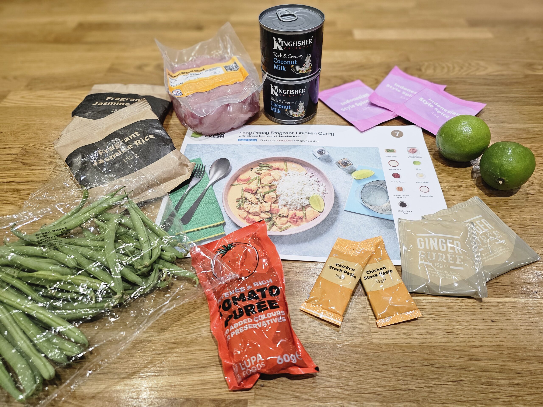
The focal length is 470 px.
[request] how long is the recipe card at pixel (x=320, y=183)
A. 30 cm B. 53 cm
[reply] A
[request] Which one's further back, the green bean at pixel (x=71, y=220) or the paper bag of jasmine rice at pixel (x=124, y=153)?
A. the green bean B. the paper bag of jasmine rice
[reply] B
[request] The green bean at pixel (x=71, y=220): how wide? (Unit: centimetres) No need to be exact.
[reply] 1 cm
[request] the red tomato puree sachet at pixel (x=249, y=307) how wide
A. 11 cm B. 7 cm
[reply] B
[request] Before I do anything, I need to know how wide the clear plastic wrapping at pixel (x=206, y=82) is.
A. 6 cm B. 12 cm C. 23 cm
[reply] B
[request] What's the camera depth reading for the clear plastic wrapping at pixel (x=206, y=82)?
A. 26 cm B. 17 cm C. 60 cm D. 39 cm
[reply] C
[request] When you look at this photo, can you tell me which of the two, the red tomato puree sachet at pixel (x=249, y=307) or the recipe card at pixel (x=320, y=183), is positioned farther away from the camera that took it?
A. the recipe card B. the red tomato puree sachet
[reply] A
